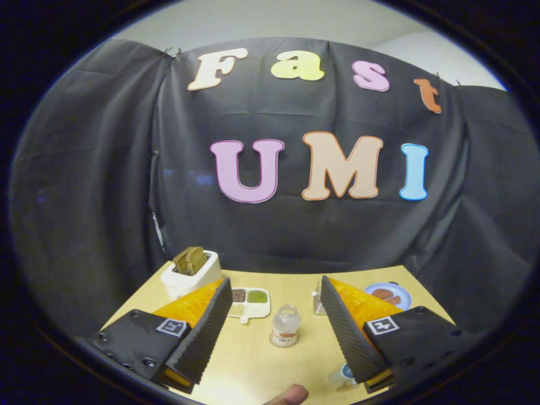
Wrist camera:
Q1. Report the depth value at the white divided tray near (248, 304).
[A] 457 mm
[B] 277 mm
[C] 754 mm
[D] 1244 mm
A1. A

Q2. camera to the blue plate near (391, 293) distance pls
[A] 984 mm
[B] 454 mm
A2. B

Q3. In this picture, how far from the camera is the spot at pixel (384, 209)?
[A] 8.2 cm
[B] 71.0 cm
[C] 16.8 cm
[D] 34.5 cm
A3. B

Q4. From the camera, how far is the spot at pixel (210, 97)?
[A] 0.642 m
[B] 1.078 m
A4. A

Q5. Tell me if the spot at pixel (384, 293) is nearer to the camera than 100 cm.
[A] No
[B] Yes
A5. B

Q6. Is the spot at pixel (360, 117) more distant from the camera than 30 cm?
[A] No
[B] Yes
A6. B

